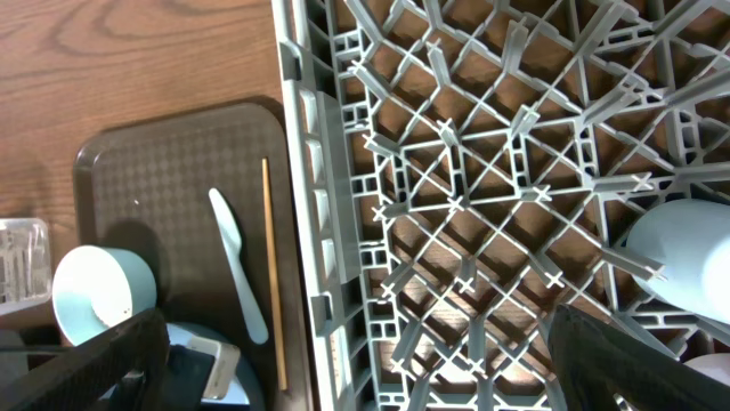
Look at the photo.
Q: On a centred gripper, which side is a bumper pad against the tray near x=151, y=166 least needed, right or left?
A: right
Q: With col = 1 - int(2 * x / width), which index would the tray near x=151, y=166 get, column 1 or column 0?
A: column 1
